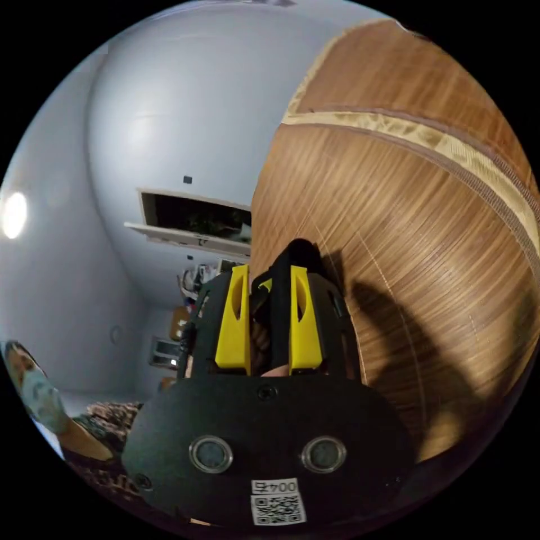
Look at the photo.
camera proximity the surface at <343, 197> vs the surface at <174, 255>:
The surface at <343, 197>
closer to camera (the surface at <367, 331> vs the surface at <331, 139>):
The surface at <367, 331>
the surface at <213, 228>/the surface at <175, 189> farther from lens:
The surface at <213, 228>
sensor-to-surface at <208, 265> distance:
2.90 meters
